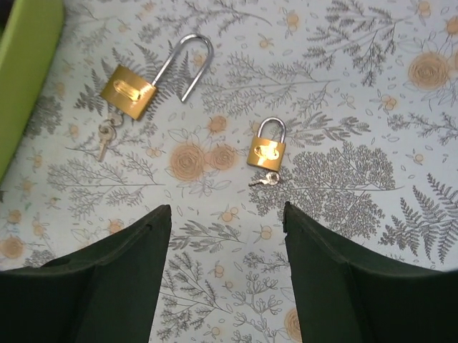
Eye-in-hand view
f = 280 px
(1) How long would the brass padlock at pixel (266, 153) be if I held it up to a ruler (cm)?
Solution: 5.8 centimetres.
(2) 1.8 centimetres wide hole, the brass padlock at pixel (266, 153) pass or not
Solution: No.
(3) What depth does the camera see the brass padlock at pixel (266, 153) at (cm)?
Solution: 30.4 centimetres.
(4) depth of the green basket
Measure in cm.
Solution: 29.6 centimetres.
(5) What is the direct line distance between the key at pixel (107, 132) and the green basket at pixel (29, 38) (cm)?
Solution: 12.2 centimetres.
